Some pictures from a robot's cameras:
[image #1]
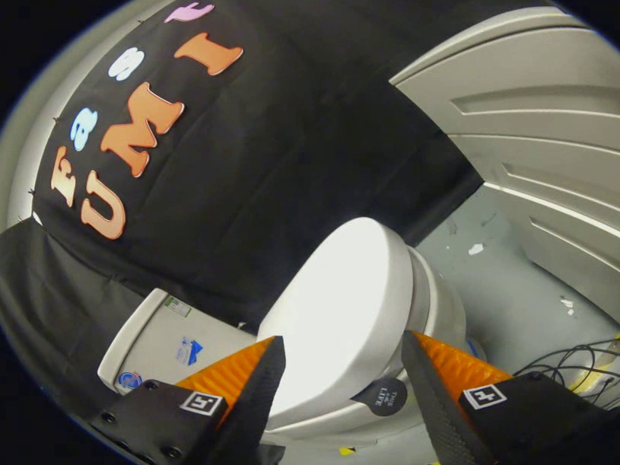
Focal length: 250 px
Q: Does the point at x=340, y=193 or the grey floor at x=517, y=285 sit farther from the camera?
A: the point at x=340, y=193
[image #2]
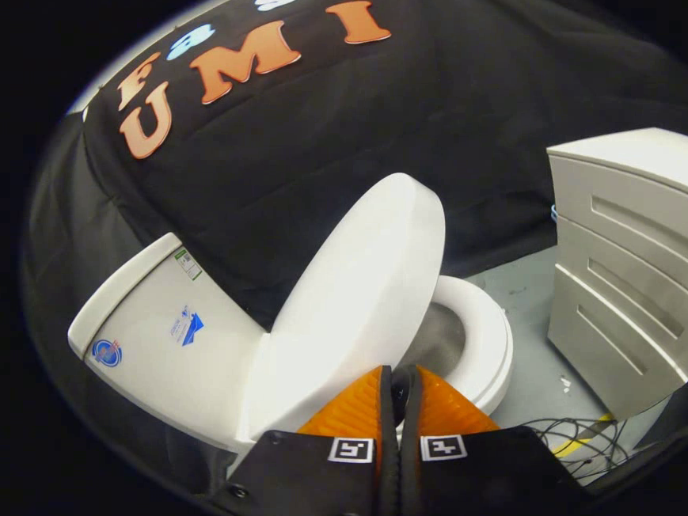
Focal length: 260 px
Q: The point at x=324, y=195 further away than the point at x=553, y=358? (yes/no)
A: yes
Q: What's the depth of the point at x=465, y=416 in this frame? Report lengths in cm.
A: 8 cm
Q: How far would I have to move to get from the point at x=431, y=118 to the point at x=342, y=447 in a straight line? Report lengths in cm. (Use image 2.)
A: 100 cm
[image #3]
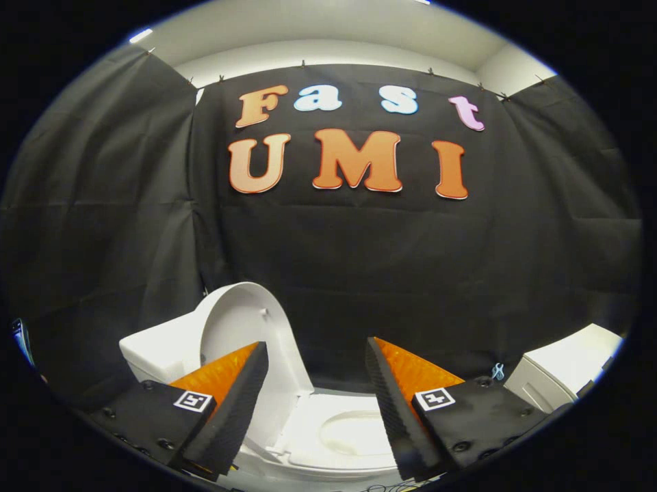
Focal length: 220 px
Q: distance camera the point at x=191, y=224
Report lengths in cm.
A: 106 cm
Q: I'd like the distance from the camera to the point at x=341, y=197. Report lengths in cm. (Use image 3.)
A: 101 cm
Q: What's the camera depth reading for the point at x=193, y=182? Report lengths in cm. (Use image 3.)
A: 108 cm
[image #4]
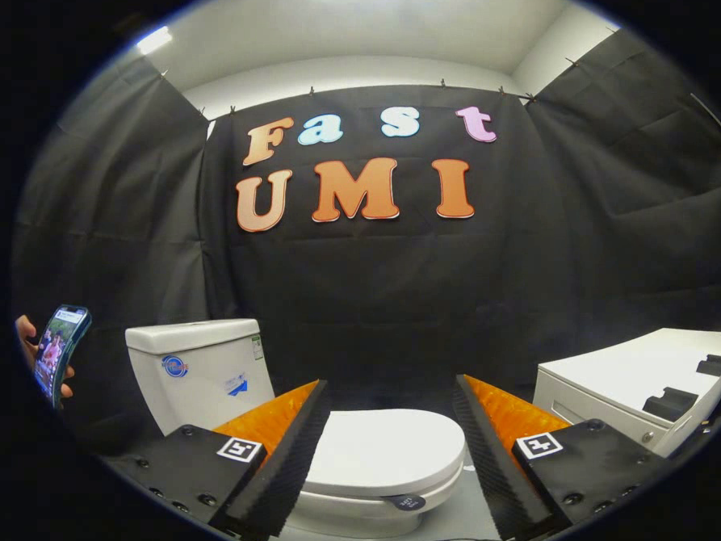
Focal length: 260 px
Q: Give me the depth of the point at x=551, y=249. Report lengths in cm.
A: 101 cm
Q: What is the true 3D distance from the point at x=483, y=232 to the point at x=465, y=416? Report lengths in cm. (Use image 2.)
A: 108 cm
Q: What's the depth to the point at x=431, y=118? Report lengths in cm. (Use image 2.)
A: 77 cm
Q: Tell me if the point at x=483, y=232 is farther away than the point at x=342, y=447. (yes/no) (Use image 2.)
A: yes
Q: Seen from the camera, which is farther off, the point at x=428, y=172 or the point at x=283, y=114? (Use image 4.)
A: the point at x=283, y=114
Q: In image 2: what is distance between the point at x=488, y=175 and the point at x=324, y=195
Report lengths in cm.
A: 65 cm
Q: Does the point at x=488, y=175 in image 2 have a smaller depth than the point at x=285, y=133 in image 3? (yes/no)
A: yes
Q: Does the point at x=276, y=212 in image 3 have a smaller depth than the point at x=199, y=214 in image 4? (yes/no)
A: yes
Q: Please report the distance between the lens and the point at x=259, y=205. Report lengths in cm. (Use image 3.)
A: 108 cm
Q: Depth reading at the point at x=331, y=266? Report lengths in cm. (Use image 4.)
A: 121 cm
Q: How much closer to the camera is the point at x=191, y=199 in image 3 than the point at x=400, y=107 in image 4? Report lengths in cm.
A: 17 cm
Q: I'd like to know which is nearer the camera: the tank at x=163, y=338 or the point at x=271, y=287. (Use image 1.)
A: the tank at x=163, y=338
